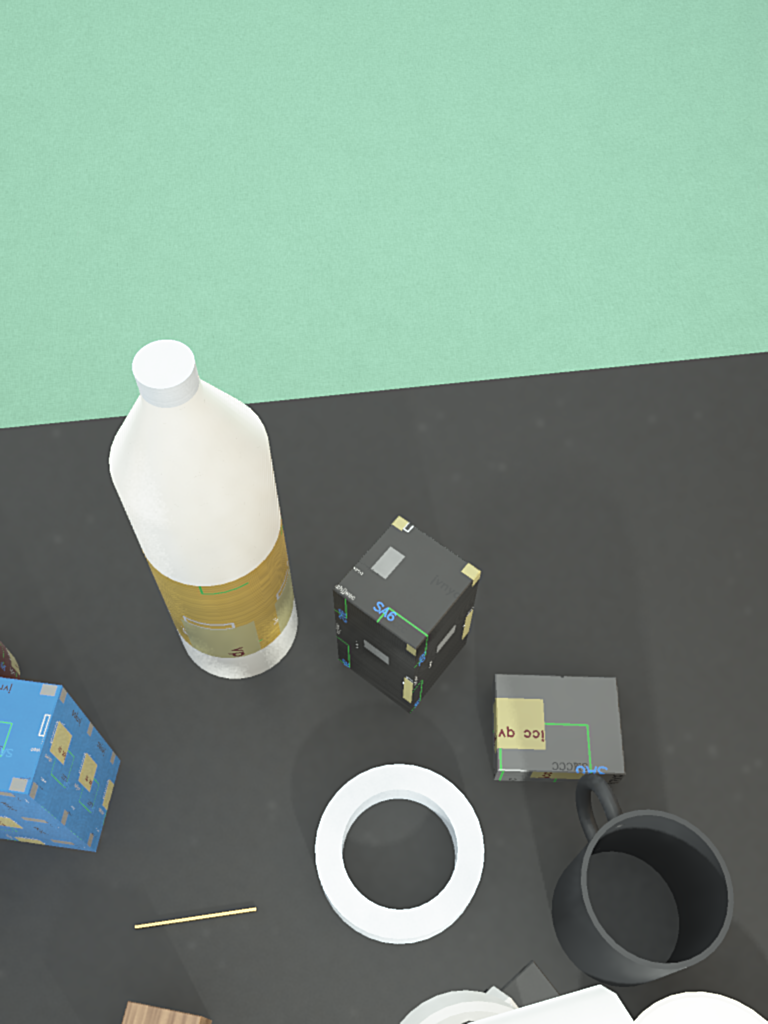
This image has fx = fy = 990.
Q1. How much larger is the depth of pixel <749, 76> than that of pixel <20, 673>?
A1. Approximately 55.1 inches.

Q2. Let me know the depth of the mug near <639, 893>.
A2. Approximately 25.6 inches.

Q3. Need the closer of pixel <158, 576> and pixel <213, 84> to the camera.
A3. Pixel <158, 576>.

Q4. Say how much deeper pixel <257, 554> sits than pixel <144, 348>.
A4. Approximately 4.1 inches.

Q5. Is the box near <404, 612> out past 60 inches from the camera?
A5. No.

